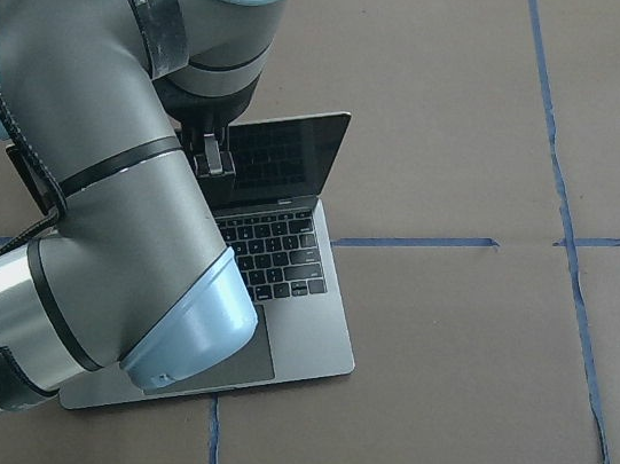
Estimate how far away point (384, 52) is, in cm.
98.8
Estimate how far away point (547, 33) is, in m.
1.004
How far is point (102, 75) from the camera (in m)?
0.371
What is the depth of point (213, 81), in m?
0.480
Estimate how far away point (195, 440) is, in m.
0.818
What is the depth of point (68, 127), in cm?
37.2
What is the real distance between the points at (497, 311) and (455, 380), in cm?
9.5
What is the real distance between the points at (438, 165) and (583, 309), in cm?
23.1
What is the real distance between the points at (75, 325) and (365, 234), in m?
0.570
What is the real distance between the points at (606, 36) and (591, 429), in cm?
51.2
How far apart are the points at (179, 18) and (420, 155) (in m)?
0.613
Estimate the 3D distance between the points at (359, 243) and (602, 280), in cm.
27.1
